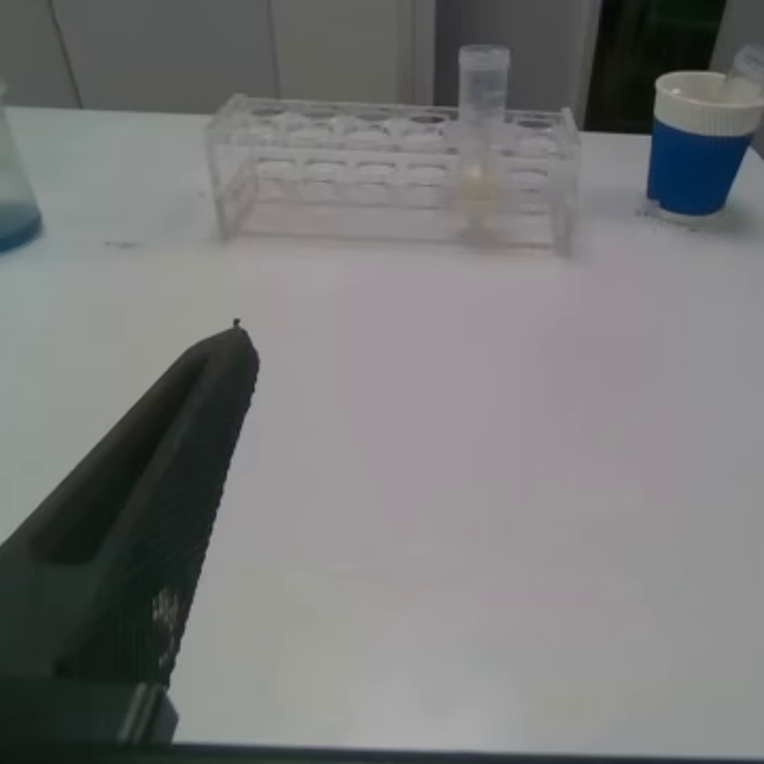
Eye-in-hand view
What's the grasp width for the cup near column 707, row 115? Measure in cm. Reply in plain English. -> Maybe 6.4 cm.
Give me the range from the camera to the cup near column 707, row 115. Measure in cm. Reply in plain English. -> 45.5 cm or so.
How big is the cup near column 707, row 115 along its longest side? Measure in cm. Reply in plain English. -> It's 10.4 cm long.
